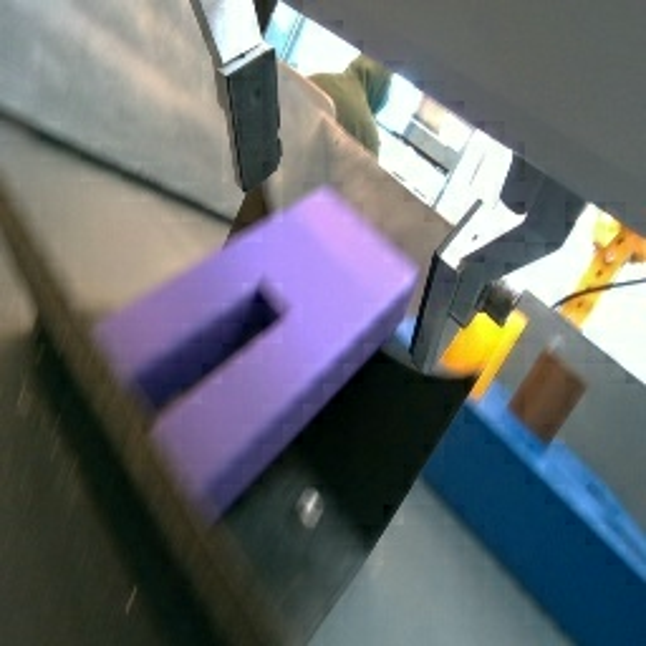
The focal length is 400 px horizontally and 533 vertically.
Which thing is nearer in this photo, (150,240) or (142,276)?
(142,276)

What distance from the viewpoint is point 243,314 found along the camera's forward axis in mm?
131

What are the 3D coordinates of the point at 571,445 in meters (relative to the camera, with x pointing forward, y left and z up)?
(0.483, -0.317, -0.114)

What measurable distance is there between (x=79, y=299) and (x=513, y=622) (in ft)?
0.788

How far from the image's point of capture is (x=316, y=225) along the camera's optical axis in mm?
154

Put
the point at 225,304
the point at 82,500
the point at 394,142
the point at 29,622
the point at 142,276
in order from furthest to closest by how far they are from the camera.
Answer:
the point at 394,142 > the point at 142,276 > the point at 225,304 > the point at 82,500 > the point at 29,622

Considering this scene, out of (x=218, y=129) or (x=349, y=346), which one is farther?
(x=218, y=129)

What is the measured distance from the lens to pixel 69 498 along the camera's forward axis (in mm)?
100

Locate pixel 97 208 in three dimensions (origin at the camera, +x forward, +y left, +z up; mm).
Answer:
(236, 132, 52)

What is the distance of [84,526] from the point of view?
0.320ft

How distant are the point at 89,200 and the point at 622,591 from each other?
35.0 centimetres

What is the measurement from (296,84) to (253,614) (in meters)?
0.602

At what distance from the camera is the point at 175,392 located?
0.403 feet

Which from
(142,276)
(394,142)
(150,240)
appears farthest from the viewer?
(394,142)

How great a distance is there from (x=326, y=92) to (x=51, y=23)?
1.393 meters

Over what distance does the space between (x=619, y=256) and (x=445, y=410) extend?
1.785 ft

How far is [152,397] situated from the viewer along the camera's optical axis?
0.115m

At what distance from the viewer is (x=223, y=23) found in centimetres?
12.6

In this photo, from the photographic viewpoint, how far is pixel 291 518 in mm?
139

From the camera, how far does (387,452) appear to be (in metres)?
0.153

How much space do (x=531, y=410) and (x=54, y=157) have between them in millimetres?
375

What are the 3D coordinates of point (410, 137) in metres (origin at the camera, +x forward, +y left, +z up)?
(2.915, -0.700, 1.033)

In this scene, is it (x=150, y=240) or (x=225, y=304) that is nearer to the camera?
(x=225, y=304)
